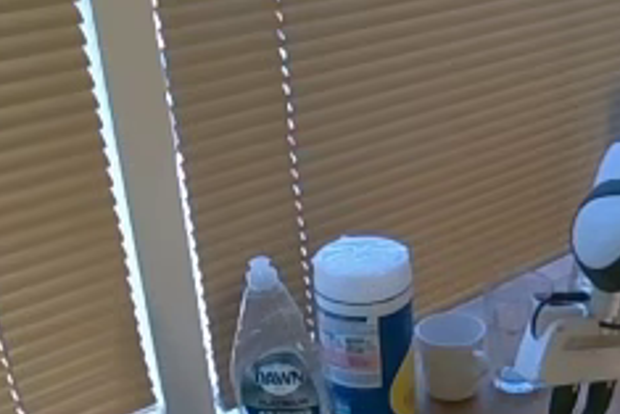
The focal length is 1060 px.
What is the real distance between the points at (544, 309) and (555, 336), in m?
0.028
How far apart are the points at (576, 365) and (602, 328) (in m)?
0.047
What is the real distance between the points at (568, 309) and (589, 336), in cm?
4.0
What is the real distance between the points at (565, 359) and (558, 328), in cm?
4.2
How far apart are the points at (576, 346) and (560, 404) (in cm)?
7.2
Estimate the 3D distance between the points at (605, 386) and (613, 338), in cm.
5.9
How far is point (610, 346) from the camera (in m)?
1.115
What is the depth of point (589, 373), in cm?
110.8
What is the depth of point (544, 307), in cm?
104.8
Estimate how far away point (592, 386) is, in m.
1.159
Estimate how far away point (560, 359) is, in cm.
107.1
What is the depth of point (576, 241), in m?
0.955
